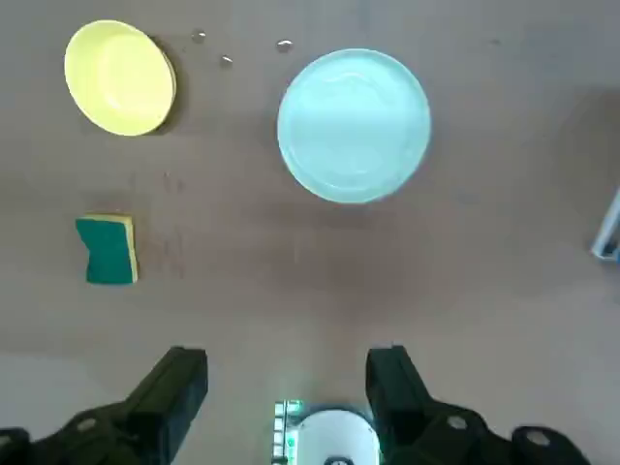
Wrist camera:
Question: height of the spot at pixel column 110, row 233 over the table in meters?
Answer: 0.026 meters

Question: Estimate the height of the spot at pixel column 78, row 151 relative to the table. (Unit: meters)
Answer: 0.000 meters

